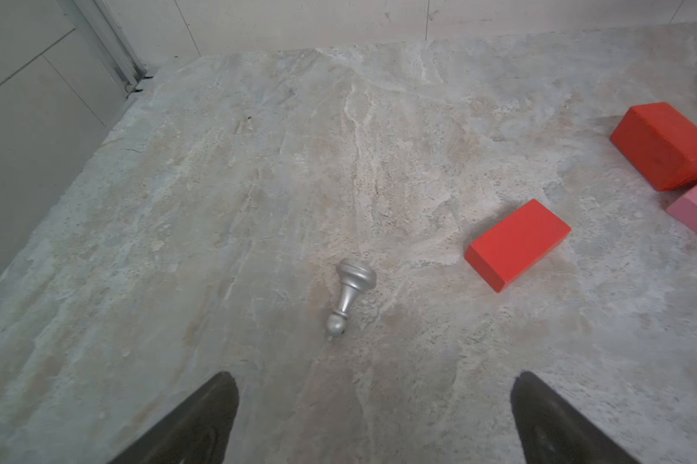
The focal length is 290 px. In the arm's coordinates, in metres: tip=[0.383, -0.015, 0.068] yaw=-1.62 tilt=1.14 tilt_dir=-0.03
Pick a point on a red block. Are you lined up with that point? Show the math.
Red block: pixel (518, 244)
Spot straight below the gripper: (381, 407)
Error right in the picture ≈ 0.081 m
Error up in the picture ≈ 0.074 m
Picture right, in the arm's axes = (cos(yaw), sin(yaw)) = (cos(-1.62), sin(-1.62)) = (-0.049, -0.999)
Picture up, in the arm's axes = (-sin(yaw), cos(yaw)) = (0.999, -0.049)
Move = error right × picture right + error up × picture up = 0.081 × (-0.049, -0.999) + 0.074 × (0.999, -0.049) = (0.070, -0.085) m
New position = tip + move = (0.383, -0.015) + (0.070, -0.085) = (0.453, -0.100) m
Distance to move = √(0.070² + (-0.085)²) = 0.110 m
Lined up (within 0.02 m)? 0.110 ≥ 0.02, so no
